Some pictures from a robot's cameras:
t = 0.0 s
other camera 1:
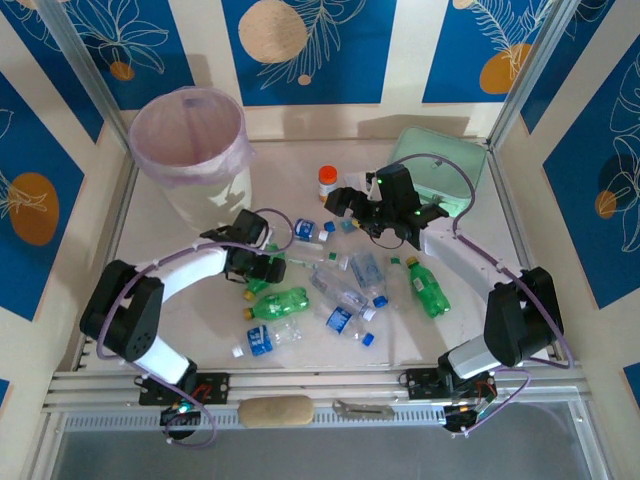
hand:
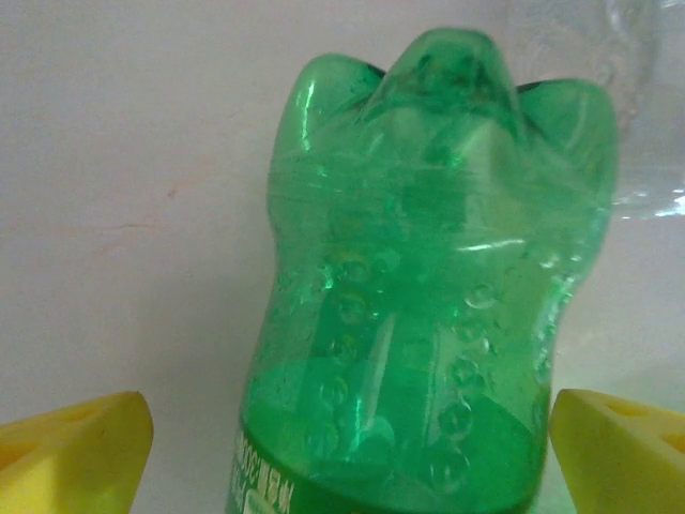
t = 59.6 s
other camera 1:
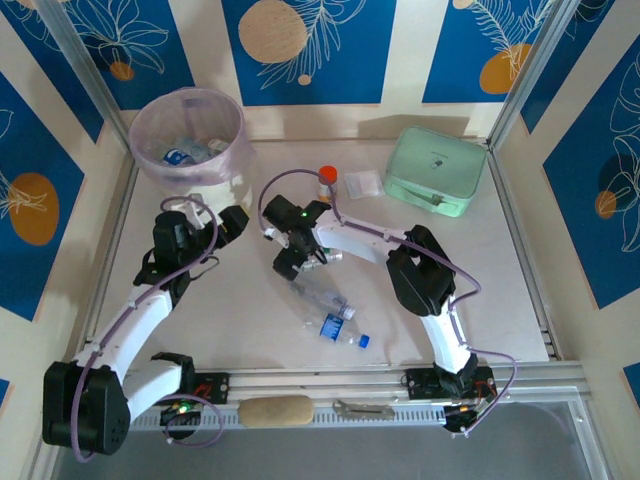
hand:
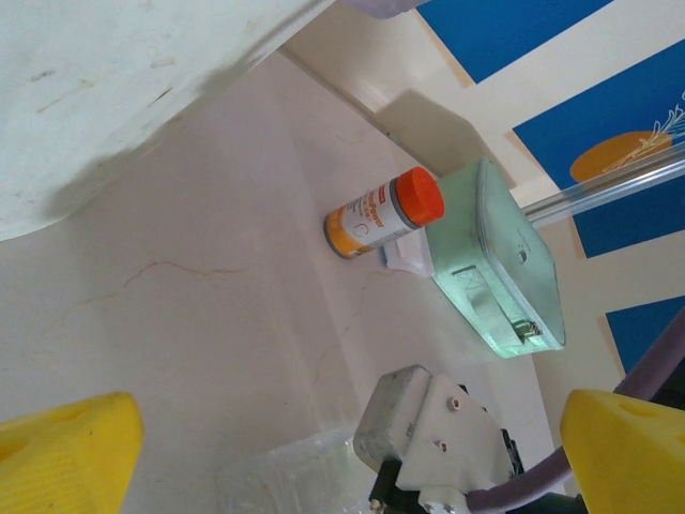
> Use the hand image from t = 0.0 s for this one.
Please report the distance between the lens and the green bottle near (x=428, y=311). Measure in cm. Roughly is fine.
7
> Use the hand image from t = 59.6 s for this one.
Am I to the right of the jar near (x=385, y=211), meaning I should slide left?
no
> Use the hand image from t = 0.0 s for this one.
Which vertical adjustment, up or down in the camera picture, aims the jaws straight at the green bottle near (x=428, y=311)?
up
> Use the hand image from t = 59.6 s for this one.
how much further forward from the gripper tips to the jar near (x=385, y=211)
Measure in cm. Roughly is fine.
29
